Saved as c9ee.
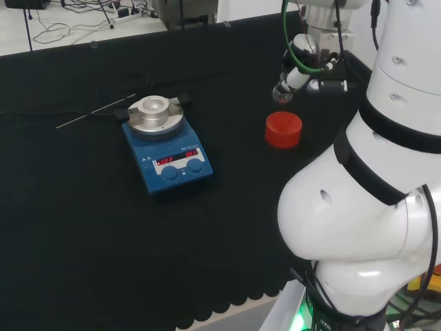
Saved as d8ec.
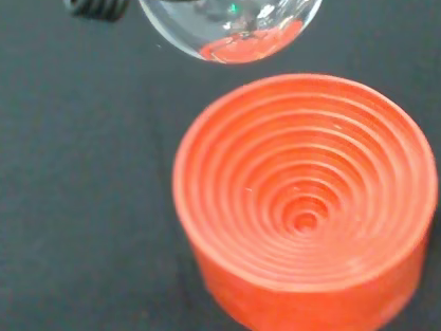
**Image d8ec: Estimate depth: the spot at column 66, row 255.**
29.4 cm.

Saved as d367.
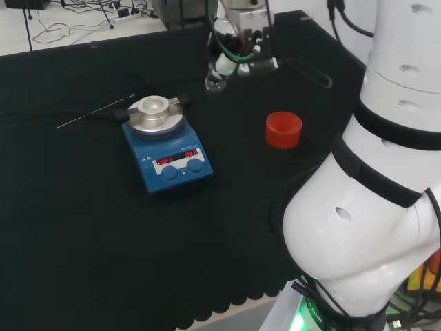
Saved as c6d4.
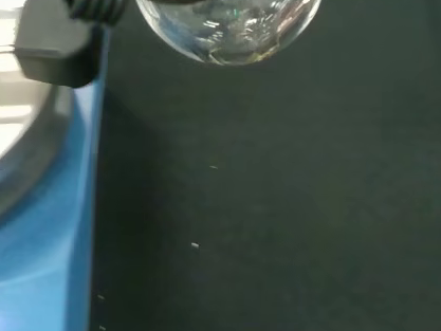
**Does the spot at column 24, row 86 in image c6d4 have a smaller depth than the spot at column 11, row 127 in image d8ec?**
Yes.

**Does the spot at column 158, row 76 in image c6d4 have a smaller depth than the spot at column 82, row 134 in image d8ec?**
No.

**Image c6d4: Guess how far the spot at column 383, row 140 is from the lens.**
35.1 cm.

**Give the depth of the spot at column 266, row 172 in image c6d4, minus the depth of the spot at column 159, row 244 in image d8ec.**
5.0 cm.

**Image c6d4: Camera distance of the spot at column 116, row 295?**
30.4 cm.

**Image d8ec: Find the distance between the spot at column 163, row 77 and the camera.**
34.9 cm.

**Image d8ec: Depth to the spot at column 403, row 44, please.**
34.2 cm.

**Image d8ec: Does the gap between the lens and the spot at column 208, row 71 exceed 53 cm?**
No.

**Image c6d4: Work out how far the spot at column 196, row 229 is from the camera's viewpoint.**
32.3 cm.

